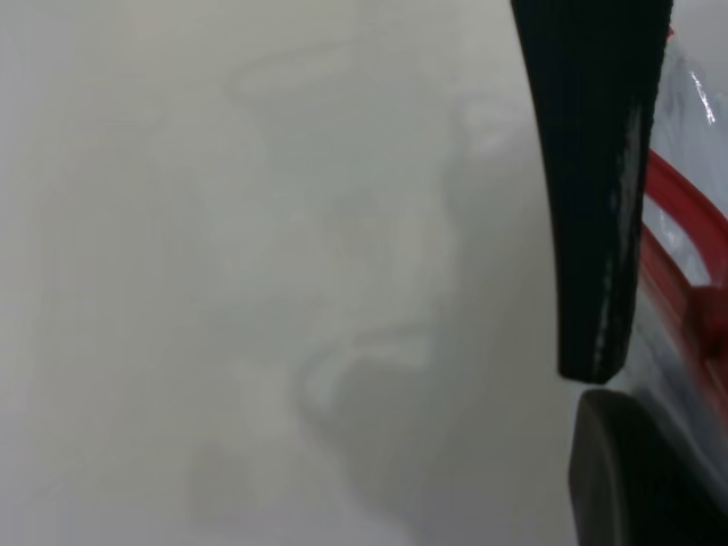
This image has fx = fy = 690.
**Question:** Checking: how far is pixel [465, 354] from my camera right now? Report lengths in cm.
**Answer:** That's 31.1 cm.

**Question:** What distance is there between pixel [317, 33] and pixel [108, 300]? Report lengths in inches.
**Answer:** About 9.4 in apart.

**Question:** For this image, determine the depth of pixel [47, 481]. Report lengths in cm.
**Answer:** I'd estimate 28.2 cm.

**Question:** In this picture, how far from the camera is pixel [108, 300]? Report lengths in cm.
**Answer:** Roughly 34.0 cm from the viewpoint.

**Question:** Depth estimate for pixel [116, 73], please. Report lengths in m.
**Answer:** Around 0.455 m.

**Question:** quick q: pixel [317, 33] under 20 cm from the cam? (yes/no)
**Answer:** no

